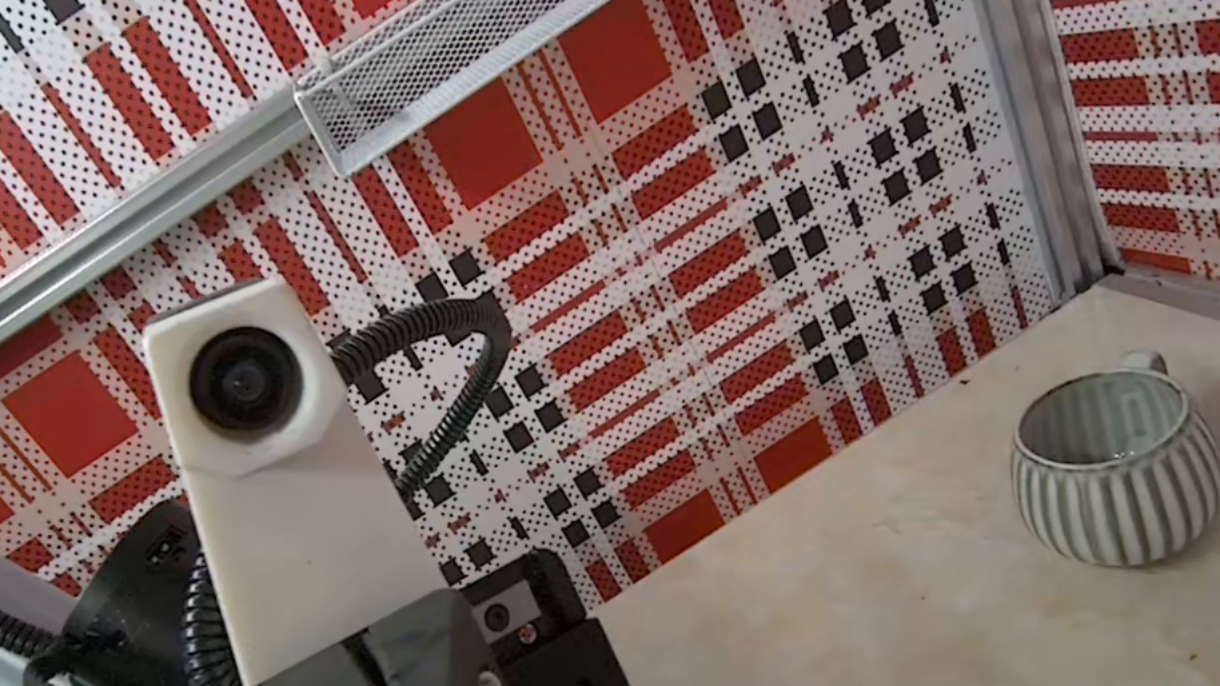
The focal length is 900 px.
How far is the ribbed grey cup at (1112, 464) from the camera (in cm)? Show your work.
Physical size ≈ 10.7 cm
Edge pixels: (1074, 380), (1155, 560)
Size in the image = √((1155 - 1074)² + (560 - 380)²) = 197 px
Depth = focal length · physical size / size in the image = 900 · 10.7 / 197 = 48.9 cm
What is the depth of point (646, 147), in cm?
69.3
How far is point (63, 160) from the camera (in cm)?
61.3
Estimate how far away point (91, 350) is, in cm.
66.3
